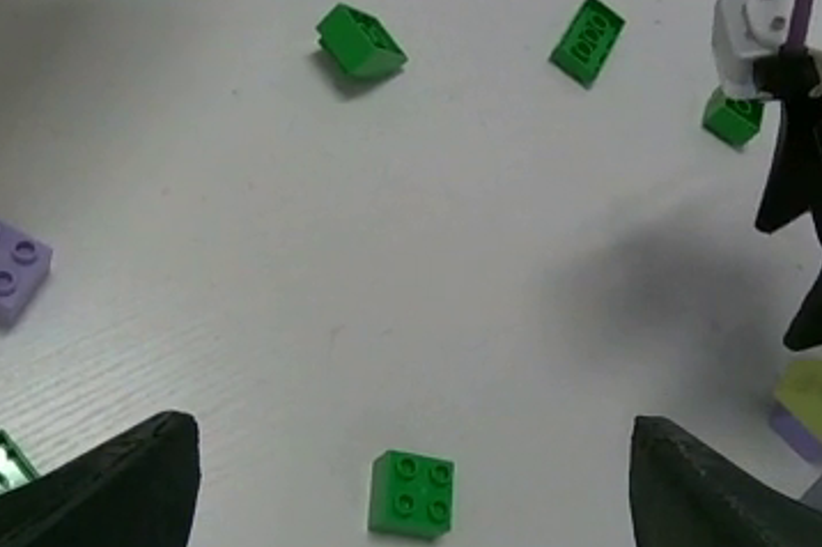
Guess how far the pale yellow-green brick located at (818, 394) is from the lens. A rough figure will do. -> around 50 cm
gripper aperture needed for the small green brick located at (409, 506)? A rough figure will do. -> around 3 cm
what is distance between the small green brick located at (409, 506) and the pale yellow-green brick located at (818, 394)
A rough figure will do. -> around 25 cm
